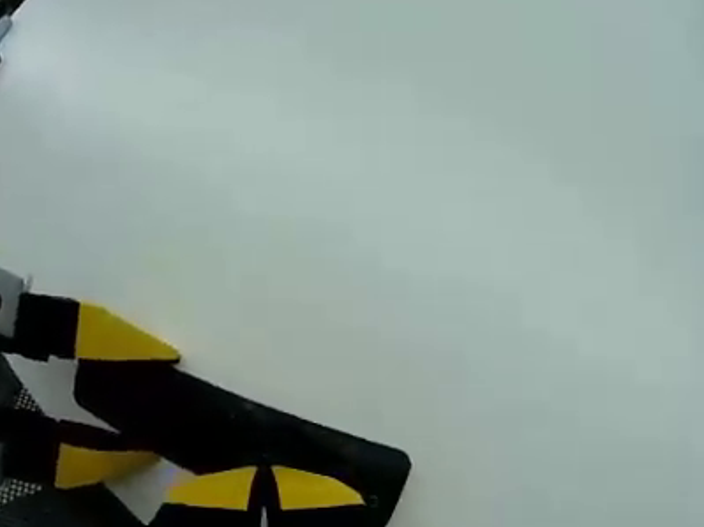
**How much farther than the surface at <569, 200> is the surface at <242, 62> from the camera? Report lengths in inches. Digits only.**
1.7

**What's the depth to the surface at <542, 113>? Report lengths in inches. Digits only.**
5.8

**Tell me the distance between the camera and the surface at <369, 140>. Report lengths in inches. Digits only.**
6.0

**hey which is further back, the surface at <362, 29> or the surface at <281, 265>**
surface at <362, 29>

